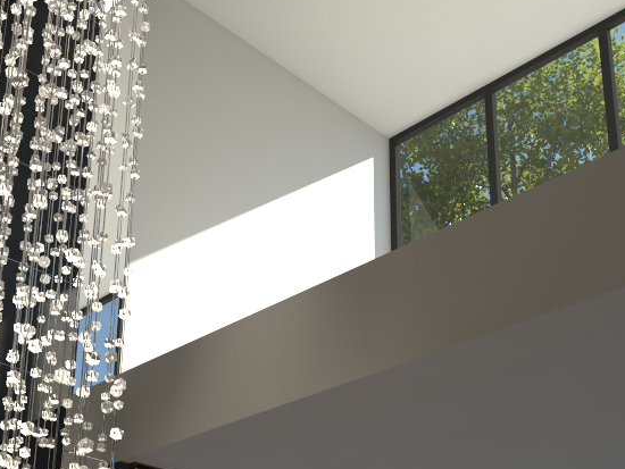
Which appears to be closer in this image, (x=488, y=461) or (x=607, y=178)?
(x=607, y=178)

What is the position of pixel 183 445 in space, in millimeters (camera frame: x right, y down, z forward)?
(-624, 1008, 4640)

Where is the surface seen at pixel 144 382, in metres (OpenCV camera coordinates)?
(-0.86, 0.74, 4.96)

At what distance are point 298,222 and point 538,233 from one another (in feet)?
10.9

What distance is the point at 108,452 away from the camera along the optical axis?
4906mm

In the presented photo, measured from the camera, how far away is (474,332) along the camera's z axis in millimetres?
3566

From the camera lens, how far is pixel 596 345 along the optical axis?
11.8 feet

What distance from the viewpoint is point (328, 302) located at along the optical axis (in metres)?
4.18

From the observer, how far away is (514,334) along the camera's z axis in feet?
11.6

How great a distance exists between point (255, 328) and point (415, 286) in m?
0.92

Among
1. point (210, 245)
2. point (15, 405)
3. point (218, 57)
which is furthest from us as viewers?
point (218, 57)

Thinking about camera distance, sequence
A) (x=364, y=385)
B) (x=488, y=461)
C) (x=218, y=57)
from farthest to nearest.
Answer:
(x=218, y=57), (x=488, y=461), (x=364, y=385)

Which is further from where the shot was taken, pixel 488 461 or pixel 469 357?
pixel 488 461

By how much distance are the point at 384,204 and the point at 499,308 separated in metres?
4.06

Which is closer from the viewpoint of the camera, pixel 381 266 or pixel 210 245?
pixel 381 266

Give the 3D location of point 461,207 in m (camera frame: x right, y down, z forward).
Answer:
(1.04, -0.17, 7.12)

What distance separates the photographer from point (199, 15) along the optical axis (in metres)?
6.73

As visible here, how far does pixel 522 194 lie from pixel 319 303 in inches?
39.4

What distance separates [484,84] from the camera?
7.38m

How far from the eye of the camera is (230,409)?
439cm

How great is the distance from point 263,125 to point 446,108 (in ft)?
4.99

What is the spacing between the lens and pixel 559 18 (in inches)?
269

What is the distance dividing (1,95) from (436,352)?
9.40 feet
